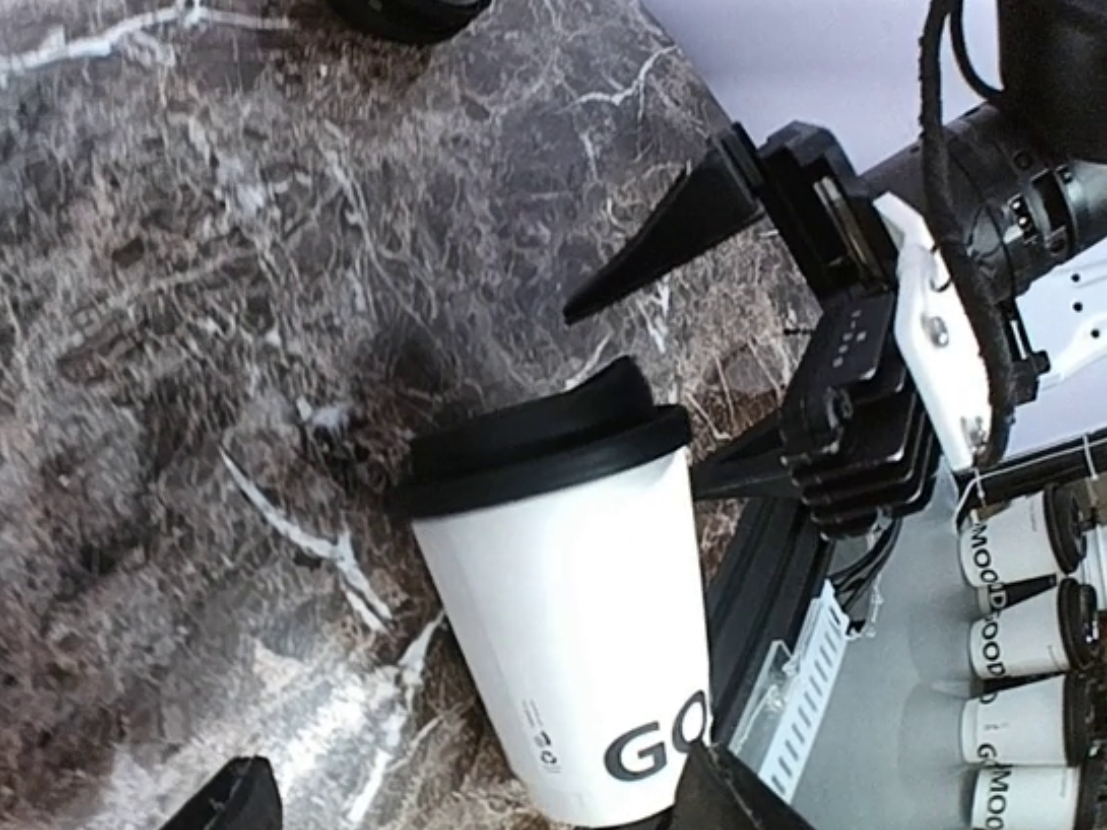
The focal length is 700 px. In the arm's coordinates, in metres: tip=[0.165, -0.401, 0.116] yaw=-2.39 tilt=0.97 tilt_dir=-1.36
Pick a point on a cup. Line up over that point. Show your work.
Cup: pixel (551, 508)
Going straight down, the gripper lands at: (247, 733)
Gap right in the image ≈ 0.044 m
Gap up in the image ≈ 0.056 m
Image right, in the arm's axes = (cos(yaw), sin(yaw)) = (cos(-2.39), sin(-2.39)) = (-0.731, -0.683)
Image up, in the arm's axes = (-sin(yaw), cos(yaw)) = (0.683, -0.731)
Move = gap right · image right + gap up · image up = 0.044 · (-0.731, -0.683) + 0.056 · (0.683, -0.731) = (0.006, -0.071) m
Target = tip + move = (0.165, -0.401) + (0.006, -0.071) = (0.171, -0.472) m
Length of the move = √(0.006² + (-0.071)²) = 0.071 m
Already lined up (within 0.02 m)? 0.071 ≥ 0.02, so no
